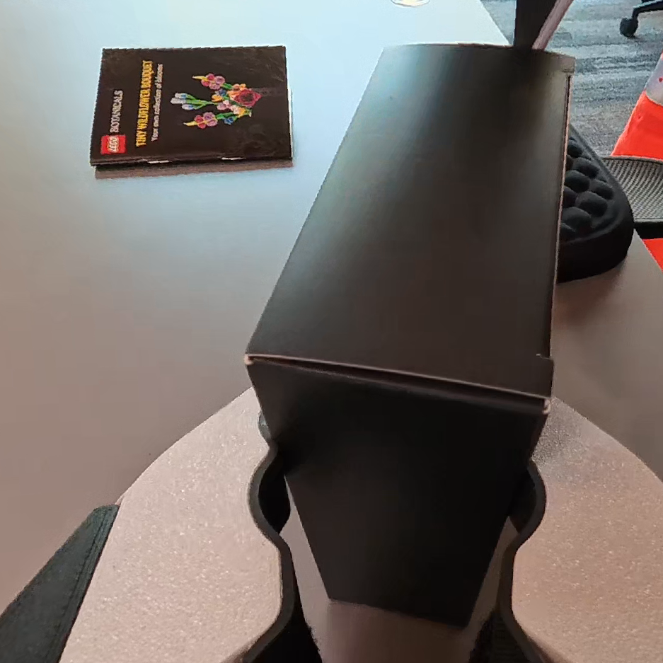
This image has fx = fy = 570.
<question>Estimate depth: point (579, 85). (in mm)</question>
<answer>Approximately 2128 mm</answer>
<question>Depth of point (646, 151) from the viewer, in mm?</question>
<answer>Approximately 1143 mm</answer>
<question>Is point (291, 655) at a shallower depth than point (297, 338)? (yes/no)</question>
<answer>Yes</answer>
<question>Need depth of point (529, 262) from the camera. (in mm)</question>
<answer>Approximately 96 mm</answer>
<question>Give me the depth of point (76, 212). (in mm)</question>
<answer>Approximately 356 mm</answer>
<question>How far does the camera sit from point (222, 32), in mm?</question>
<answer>Approximately 545 mm</answer>
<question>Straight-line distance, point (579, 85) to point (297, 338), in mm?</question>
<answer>Approximately 2389 mm</answer>
